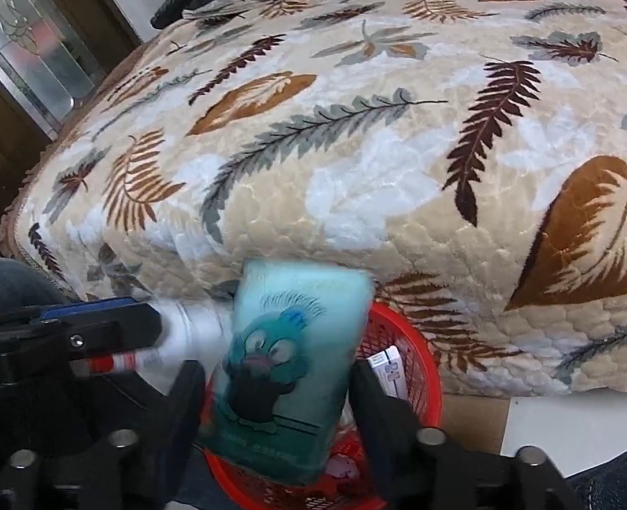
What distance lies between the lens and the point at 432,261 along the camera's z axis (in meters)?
0.25

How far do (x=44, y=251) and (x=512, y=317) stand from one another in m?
0.67

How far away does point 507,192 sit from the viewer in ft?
0.72

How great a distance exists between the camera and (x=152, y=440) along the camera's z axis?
71 millimetres

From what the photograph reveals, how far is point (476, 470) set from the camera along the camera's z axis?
0.216 feet

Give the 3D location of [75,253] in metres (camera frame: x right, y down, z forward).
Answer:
(-0.351, -0.007, 0.442)

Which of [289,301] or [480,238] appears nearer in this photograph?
[289,301]

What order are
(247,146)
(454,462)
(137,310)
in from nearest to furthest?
(454,462)
(137,310)
(247,146)

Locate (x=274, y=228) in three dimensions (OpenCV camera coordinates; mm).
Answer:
(-32, -22, 290)

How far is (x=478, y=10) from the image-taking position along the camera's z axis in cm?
42.2

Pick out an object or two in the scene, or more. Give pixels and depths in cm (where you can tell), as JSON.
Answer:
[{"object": "white tiled floor", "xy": [539, 429], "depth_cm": 39.2}, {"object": "cartoon bird", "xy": [286, 371], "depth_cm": 10.8}, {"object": "white bottle", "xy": [194, 330]}]

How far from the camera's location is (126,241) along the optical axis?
37.2 cm

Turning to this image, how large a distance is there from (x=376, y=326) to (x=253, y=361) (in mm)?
227

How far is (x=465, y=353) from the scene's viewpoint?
0.31 metres

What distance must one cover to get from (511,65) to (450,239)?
0.768ft

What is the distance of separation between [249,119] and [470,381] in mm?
360

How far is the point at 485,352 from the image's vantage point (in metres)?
0.30

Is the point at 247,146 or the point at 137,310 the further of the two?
the point at 247,146
